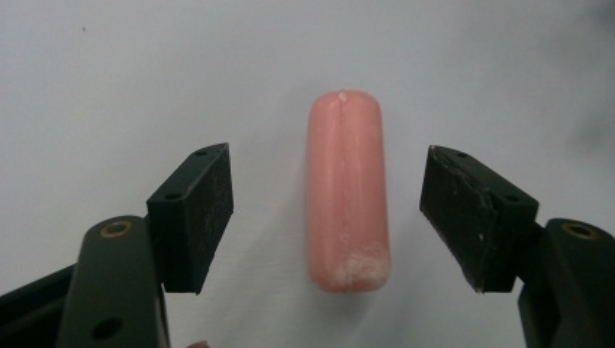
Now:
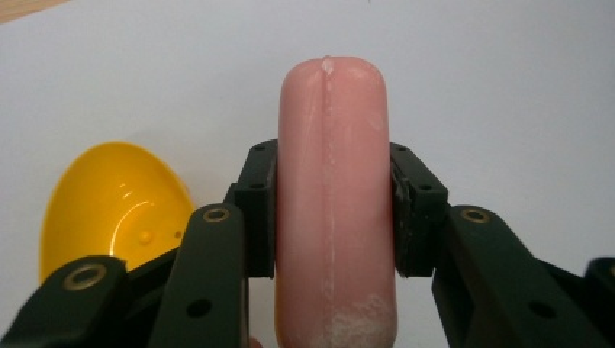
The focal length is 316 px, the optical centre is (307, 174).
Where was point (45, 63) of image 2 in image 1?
out of view
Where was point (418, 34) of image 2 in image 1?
[160, 67]
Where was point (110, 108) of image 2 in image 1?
out of view
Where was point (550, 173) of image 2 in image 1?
hidden
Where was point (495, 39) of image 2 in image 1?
[273, 44]
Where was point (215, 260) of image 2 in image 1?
on the gripper
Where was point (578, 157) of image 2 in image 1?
[402, 201]
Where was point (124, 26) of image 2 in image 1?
out of view
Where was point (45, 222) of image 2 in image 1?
out of view
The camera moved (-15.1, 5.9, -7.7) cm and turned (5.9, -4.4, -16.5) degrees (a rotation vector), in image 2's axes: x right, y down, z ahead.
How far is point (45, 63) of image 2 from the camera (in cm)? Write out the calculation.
In image 1: out of view, so can't triangulate
Depth ≈ 24.4 cm
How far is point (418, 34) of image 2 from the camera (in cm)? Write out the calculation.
In image 1: (160, 67)
Lens distortion: small
Without the rotation = (160, 67) rotated by (-5.9, 4.4, 16.5) degrees = (222, 73)
Disparity in x = 222 − 418 = -196 px
Pixels from centre = 222 − 307 = -85 px
Depth = (focal length × move right − pixels from centre × move ahead) / disparity = (316 × (-15.1) − (-85) × (-7.7)) / (-196) = (-4771.6 − 654.5) / (-196) = -5426.1 / (-196) = 27.7 cm
